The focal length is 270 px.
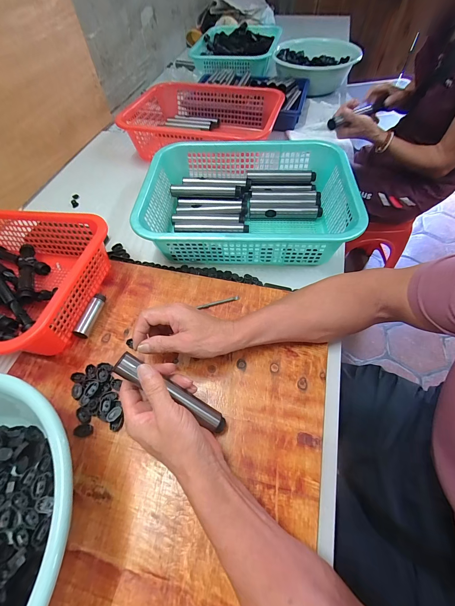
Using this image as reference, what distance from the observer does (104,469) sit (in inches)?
12.79

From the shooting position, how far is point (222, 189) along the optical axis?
0.578m

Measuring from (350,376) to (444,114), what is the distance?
0.692 meters

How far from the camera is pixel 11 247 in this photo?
52.9 centimetres

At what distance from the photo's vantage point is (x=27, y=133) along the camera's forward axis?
620 millimetres

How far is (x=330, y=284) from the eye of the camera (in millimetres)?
385

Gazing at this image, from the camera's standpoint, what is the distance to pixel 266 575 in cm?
22.8

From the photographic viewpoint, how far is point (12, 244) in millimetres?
524

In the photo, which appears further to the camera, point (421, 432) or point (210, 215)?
point (210, 215)

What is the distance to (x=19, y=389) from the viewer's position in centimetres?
28.9

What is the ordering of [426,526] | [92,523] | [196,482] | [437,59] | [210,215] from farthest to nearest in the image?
[437,59] > [210,215] > [426,526] > [92,523] > [196,482]

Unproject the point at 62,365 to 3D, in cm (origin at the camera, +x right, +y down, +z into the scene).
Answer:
(-24.8, 9.3, 40.3)

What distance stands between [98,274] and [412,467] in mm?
581

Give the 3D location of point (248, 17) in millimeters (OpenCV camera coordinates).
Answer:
(101, -1356, 1268)

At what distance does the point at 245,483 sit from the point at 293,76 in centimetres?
113.1

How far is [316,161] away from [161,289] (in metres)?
0.427

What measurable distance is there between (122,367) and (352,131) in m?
0.752

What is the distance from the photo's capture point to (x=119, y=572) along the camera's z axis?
274mm

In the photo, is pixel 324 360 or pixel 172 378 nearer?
pixel 172 378

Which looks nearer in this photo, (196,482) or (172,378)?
(196,482)

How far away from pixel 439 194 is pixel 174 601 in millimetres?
1032

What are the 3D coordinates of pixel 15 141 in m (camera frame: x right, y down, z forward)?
(-0.473, -0.361, 0.598)

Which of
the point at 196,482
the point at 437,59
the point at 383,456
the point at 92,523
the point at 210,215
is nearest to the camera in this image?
the point at 196,482
